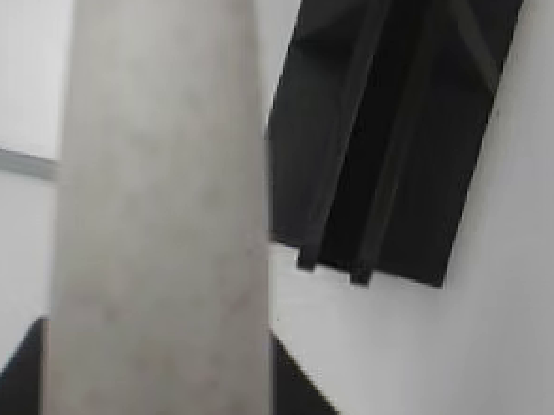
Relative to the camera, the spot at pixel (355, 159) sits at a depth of 0.253 meters.
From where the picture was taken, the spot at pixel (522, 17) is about 0.357 meters away.
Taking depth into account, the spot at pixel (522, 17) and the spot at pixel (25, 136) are 0.197 meters apart.
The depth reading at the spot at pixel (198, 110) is 0.081 meters.
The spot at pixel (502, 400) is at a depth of 0.357 meters.
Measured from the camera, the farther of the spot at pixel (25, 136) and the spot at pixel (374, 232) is the spot at pixel (25, 136).
